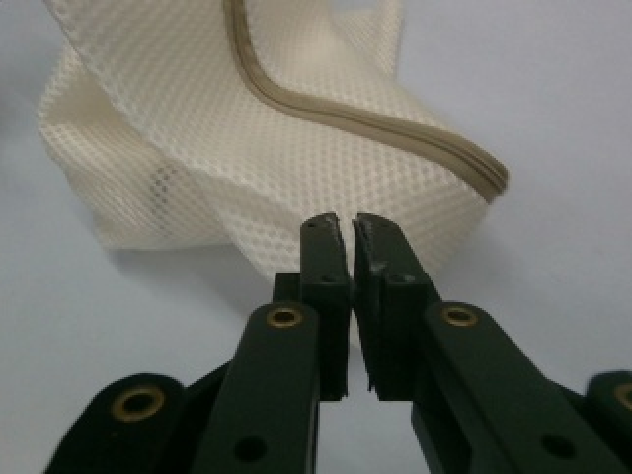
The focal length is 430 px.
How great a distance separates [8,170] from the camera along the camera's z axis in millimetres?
312

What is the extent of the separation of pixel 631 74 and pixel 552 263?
13.2 centimetres

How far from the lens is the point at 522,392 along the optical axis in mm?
55

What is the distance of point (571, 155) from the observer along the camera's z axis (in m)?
0.219

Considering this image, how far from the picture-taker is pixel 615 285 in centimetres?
18.3

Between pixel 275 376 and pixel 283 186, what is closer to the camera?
pixel 275 376

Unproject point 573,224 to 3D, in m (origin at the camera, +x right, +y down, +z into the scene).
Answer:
(0.122, -0.006, 0.201)

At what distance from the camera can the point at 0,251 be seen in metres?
0.270

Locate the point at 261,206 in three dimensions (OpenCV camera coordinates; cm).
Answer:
(-1.9, -1.1, 15.3)

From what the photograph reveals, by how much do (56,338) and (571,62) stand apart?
0.329 meters

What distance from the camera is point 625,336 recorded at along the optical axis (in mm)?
172

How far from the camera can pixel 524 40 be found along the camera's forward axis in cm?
26.8

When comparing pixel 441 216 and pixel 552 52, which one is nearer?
pixel 441 216

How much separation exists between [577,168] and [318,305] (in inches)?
7.71

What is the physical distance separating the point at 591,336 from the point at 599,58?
0.563ft

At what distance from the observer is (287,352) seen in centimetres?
6.4
